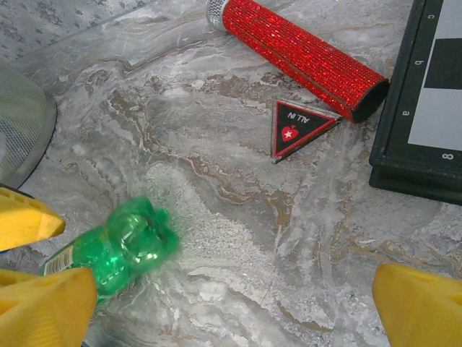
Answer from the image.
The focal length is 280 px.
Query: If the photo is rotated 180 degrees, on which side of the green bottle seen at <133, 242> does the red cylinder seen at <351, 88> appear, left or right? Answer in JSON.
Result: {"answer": "left"}
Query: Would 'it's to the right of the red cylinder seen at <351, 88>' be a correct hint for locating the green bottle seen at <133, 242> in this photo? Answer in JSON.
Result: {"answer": "no"}
